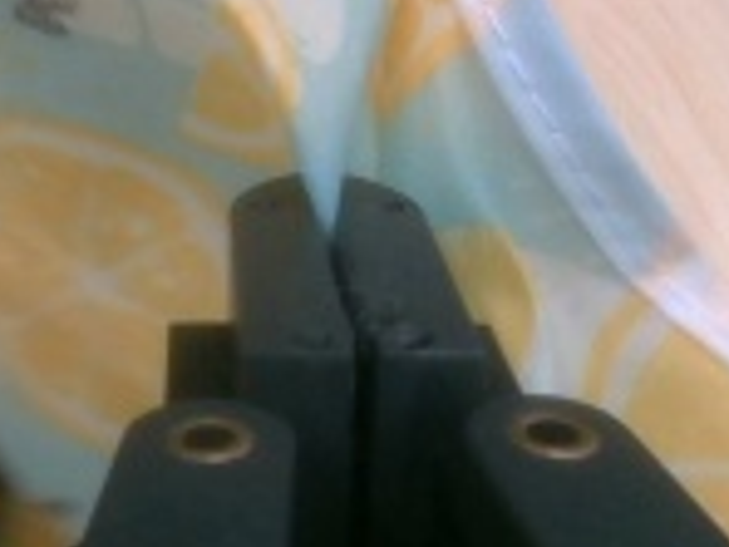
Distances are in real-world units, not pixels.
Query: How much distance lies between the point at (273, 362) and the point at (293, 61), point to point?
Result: Looks like 4 centimetres.
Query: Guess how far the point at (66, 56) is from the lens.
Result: Close to 12 centimetres.
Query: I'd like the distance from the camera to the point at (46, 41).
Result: Close to 12 centimetres.
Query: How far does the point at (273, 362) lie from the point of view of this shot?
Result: The camera is 8 centimetres from the point at (273, 362).
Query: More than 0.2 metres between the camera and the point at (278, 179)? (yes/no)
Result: no
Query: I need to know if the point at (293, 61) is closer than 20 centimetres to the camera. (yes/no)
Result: yes
